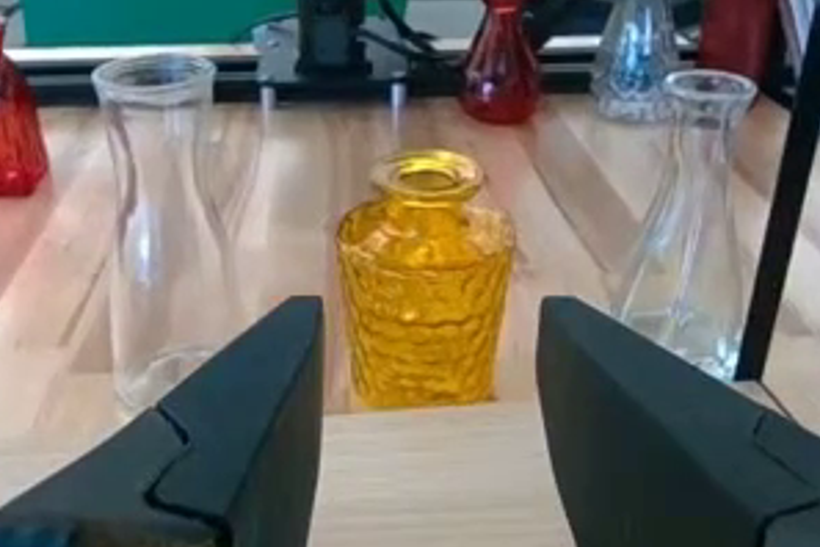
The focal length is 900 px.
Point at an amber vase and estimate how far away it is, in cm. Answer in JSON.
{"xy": [423, 277], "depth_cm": 34.3}
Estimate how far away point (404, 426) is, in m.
0.29
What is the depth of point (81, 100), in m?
0.74
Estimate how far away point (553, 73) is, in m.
0.75
